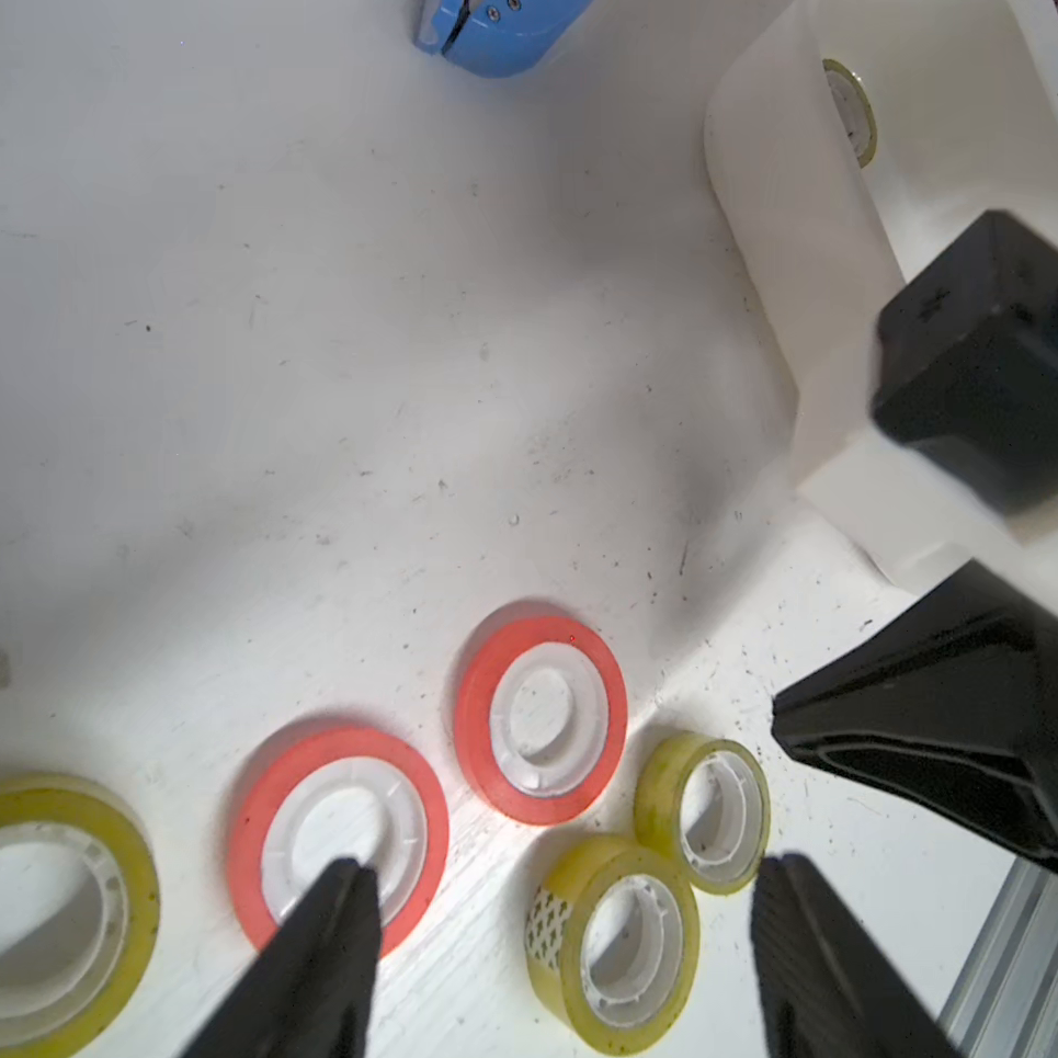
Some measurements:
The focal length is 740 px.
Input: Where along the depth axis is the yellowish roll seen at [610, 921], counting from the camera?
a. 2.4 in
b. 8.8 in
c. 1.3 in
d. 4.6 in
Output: b.
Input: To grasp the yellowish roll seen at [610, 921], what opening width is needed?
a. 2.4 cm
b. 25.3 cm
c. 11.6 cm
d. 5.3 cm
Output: d.
